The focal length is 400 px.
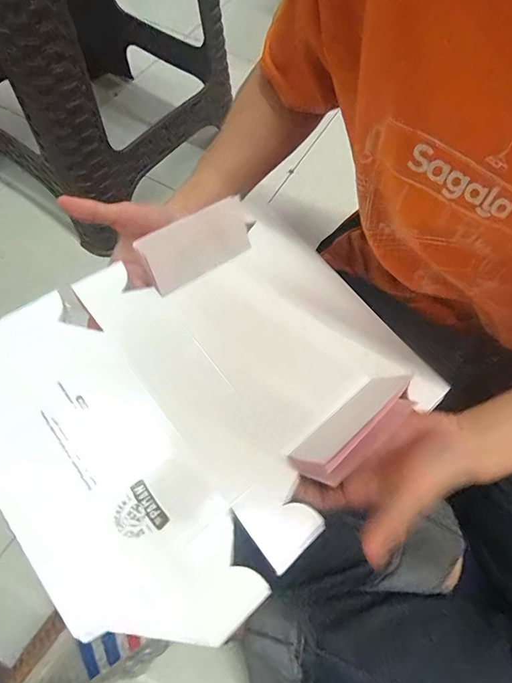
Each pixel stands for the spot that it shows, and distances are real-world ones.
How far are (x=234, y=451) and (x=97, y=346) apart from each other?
0.478 feet

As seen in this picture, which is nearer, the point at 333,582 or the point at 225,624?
the point at 225,624

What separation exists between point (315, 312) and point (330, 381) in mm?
75

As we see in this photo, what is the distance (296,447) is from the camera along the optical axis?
0.334 meters

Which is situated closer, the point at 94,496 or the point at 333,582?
the point at 94,496

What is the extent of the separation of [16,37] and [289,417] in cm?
66.4

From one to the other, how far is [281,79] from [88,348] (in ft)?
0.993

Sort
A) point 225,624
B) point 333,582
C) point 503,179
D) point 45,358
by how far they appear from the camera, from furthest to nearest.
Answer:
point 333,582 → point 45,358 → point 225,624 → point 503,179

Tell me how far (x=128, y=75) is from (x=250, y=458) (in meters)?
0.800

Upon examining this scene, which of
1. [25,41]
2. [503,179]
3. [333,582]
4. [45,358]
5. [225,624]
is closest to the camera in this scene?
[503,179]

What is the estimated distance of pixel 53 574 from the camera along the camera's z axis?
0.861 feet

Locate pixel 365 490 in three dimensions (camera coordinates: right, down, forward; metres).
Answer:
(0.083, 0.112, 0.304)

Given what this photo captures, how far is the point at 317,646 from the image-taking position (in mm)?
350

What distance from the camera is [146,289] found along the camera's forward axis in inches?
14.20

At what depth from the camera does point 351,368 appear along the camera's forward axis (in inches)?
14.84

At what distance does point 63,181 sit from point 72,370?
11.49 inches

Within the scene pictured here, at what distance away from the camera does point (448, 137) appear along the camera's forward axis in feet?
0.803

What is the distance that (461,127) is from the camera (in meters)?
0.235

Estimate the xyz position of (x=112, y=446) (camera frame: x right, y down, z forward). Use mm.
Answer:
(-111, 80, 307)

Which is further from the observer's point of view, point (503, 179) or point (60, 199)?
point (60, 199)

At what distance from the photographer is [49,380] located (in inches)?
12.34

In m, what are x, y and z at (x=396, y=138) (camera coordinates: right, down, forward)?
(0.096, -0.139, 0.266)

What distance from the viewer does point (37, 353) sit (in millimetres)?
319
